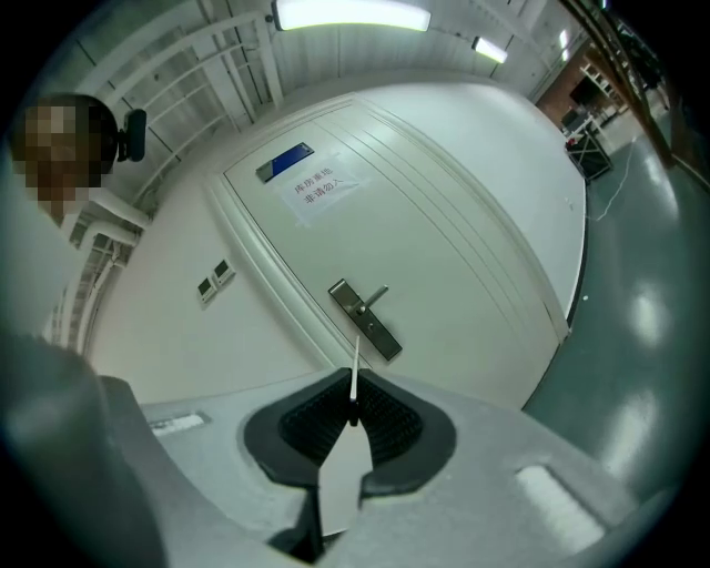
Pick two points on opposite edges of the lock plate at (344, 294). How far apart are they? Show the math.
Actual span ≈ 32.8 cm
Edges: (335, 284), (395, 355)
Span in pixels = sqrt((395 - 335)^2 + (355 - 284)^2) = 93 px
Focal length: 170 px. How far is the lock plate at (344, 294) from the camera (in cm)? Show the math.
Depth = focal length * actual span / span in pixels = 170 * 32.8 / 93 = 60.0 cm
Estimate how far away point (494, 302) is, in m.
0.603
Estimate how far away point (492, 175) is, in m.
0.705
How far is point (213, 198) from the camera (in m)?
0.608
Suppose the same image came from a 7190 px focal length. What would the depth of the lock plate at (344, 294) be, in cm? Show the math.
Depth = focal length * actual span / span in pixels = 7190 * 32.8 / 93 = 2535.8 cm
